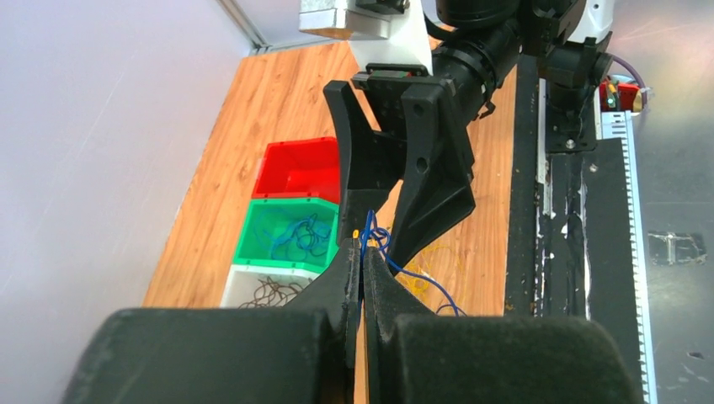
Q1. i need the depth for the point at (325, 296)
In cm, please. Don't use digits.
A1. nine centimetres

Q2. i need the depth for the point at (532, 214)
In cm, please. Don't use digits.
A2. fifty-five centimetres

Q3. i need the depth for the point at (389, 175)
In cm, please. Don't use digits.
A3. twenty-nine centimetres

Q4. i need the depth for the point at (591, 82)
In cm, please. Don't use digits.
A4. fifty-two centimetres

